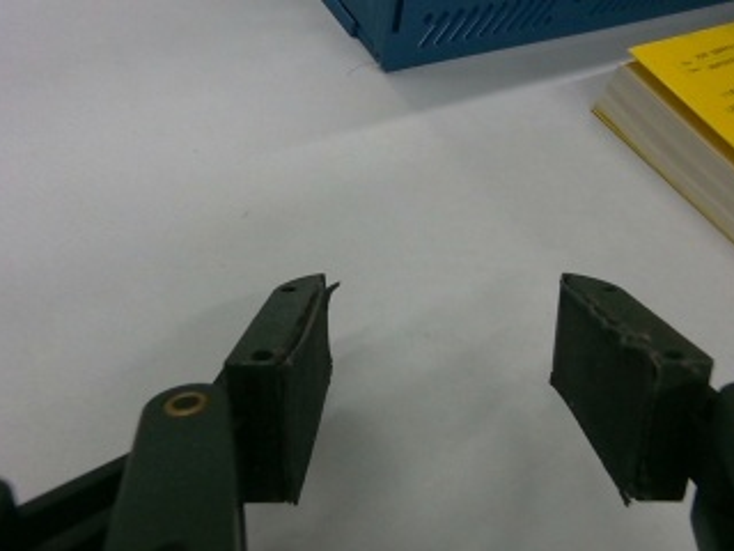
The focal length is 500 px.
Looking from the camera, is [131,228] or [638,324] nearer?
[638,324]

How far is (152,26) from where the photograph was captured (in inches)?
7.02

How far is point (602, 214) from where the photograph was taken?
15.4cm

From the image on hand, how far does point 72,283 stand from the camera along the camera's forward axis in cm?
12.3

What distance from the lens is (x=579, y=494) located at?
10.7 cm

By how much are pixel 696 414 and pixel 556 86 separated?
0.16 metres

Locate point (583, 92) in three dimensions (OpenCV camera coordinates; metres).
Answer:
(0.084, -0.071, 0.187)

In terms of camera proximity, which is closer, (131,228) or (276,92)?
(131,228)

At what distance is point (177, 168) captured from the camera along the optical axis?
14.5cm

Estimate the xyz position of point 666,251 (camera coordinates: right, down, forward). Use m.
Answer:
(0.094, -0.008, 0.148)

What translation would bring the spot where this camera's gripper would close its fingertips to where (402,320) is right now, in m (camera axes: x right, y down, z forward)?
(-0.009, 0.004, 0.014)

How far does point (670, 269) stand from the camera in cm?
14.5

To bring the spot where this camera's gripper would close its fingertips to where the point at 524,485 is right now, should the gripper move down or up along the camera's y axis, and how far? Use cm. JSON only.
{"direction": "down", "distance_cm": 3.9}

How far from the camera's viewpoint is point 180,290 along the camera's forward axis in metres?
0.12

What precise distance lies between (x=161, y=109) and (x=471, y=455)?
13.4cm

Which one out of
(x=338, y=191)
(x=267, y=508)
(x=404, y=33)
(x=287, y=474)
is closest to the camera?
(x=287, y=474)

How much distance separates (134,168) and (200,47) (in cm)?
5.9

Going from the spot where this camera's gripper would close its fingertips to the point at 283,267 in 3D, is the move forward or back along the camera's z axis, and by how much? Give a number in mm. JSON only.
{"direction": "forward", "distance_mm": 18}

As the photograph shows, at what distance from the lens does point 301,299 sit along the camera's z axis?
87 mm

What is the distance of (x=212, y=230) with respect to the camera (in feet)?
0.44

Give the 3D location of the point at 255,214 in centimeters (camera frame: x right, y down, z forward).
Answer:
(-3.0, -1.7, 13.9)

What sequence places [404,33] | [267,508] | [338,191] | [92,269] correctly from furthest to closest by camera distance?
[404,33]
[338,191]
[92,269]
[267,508]

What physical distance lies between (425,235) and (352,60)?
0.08 m

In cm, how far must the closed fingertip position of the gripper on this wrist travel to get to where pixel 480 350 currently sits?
1.9

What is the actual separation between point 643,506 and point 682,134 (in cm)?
11.6

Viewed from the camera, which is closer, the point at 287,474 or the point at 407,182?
the point at 287,474

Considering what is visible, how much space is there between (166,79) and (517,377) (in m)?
0.14
